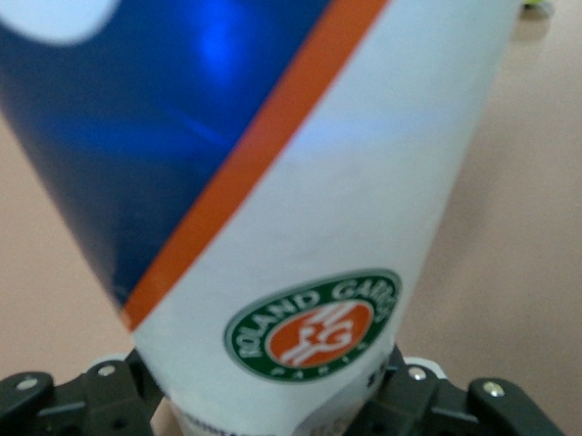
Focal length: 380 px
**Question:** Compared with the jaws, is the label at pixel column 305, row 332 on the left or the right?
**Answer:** right

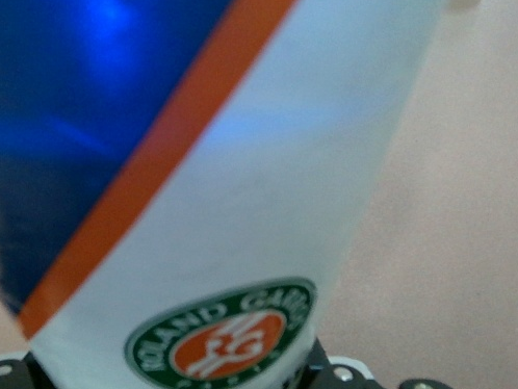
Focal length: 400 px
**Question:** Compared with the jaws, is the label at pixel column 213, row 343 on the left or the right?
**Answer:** right

